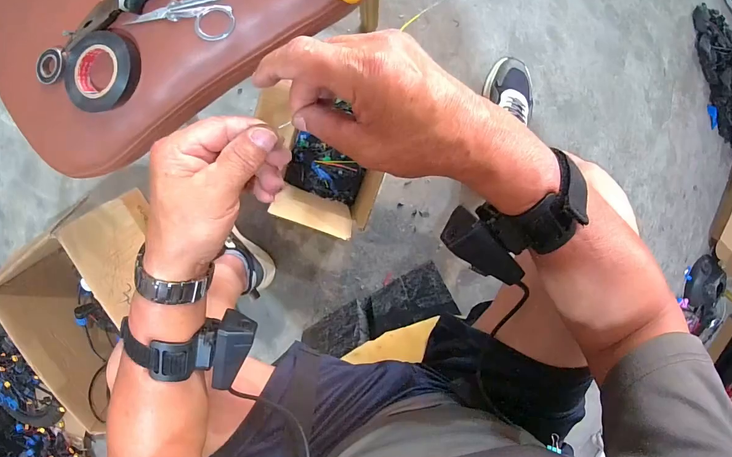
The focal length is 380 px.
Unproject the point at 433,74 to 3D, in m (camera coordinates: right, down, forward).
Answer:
(0.040, -0.085, 0.196)

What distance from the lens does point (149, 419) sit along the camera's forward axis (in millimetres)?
242

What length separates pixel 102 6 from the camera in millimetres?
206

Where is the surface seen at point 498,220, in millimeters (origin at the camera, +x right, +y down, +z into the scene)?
(91, -6, 249)

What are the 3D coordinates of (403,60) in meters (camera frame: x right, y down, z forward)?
(0.023, -0.088, 0.185)

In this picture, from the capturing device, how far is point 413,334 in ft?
1.80

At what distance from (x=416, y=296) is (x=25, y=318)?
84.2 cm

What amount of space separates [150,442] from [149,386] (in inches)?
2.18

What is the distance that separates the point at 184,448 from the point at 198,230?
7.84 inches

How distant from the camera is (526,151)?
0.21 metres

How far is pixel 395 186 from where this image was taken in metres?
0.76

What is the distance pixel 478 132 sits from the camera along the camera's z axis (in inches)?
8.06

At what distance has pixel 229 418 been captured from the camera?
13.61 inches

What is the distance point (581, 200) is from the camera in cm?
21.5

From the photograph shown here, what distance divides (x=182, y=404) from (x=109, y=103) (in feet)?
0.83

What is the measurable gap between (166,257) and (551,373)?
0.40 m

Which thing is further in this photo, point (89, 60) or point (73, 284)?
point (73, 284)

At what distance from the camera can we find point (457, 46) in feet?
2.19

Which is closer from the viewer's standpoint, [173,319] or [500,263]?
[173,319]

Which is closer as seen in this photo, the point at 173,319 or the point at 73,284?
the point at 173,319

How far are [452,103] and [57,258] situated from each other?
2.992 ft
